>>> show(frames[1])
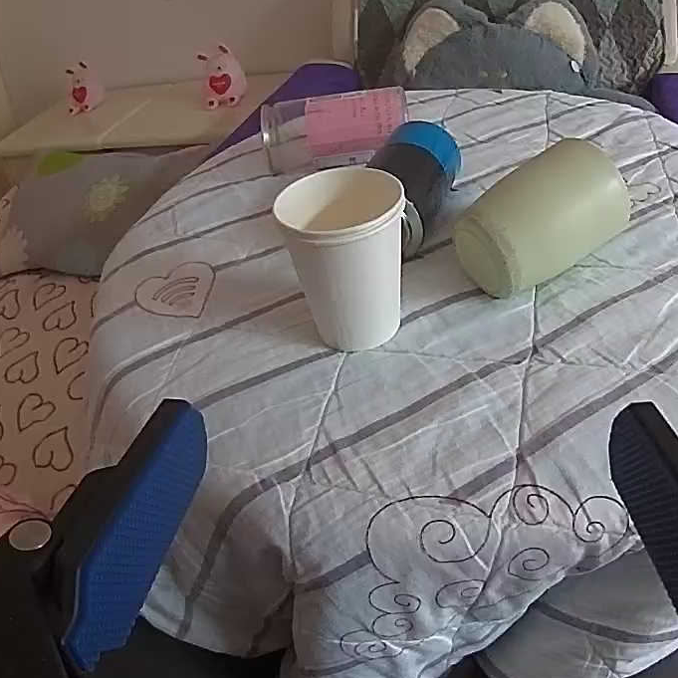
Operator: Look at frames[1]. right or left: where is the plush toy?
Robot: Left.
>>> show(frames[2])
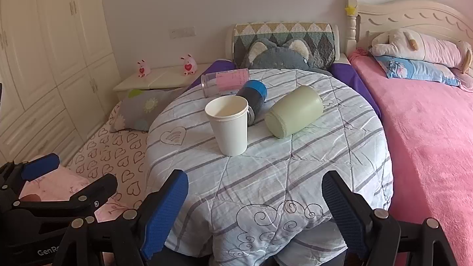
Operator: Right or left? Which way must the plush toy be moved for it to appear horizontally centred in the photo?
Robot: Left.
